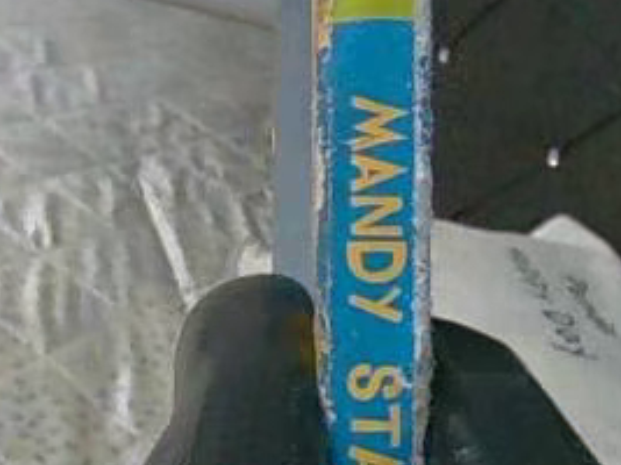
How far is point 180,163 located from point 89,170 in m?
0.116

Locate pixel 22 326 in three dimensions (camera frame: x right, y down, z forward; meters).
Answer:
(-0.220, 0.072, 0.710)

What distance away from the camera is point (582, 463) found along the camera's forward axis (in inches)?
2.76

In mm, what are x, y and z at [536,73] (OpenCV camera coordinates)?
(226, -159, 964)

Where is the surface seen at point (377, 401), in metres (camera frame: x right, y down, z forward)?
(0.005, 0.013, 0.070)

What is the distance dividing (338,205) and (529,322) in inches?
23.04

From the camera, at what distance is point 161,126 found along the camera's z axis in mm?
1091

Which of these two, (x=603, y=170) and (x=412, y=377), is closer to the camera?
(x=412, y=377)

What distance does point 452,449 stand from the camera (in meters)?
0.070

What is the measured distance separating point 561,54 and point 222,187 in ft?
1.225

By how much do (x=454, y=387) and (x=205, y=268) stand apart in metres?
0.811

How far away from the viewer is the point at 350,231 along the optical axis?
71mm

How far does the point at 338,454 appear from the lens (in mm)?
70

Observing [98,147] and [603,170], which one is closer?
[603,170]

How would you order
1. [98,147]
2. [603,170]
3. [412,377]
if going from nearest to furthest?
[412,377], [603,170], [98,147]

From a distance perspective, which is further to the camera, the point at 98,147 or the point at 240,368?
the point at 98,147

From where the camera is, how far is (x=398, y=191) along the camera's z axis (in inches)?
2.79

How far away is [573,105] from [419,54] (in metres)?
0.871

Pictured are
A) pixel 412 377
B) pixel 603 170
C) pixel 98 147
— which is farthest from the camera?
pixel 98 147

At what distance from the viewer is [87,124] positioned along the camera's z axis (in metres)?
1.027

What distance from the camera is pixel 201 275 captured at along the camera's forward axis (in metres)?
0.867

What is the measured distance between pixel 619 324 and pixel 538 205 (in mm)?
264

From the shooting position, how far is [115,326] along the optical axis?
75.5 cm
